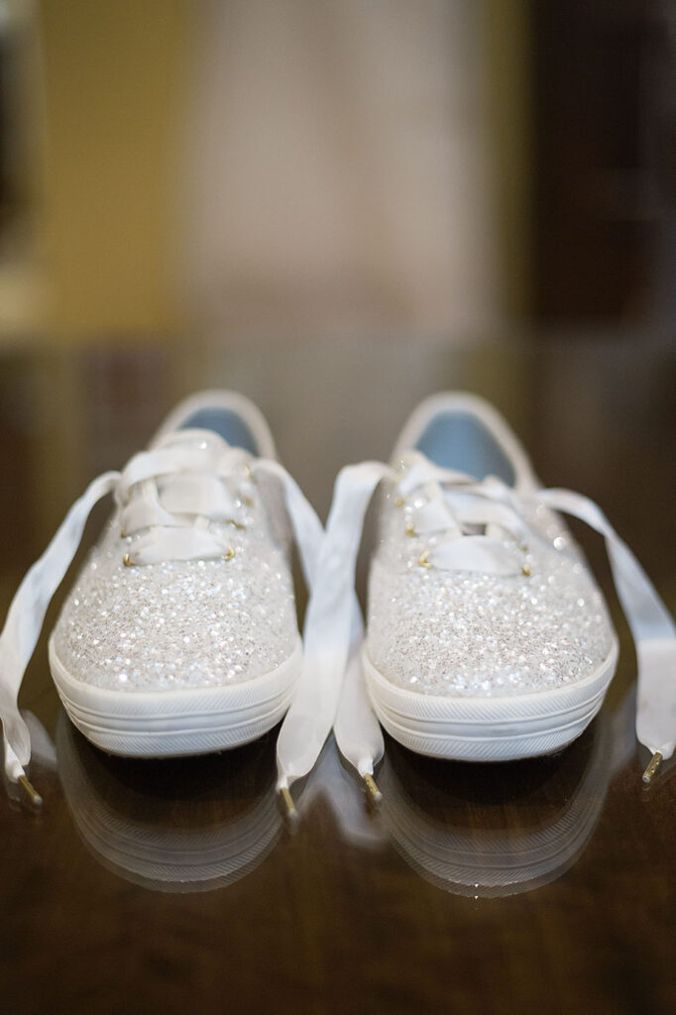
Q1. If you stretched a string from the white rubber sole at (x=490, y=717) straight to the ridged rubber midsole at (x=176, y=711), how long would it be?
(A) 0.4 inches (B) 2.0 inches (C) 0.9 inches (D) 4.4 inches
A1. D

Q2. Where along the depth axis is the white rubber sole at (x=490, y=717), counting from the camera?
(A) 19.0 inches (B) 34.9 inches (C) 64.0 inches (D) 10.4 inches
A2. A

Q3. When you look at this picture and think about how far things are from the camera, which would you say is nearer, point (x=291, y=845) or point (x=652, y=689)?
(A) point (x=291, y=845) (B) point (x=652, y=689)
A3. A

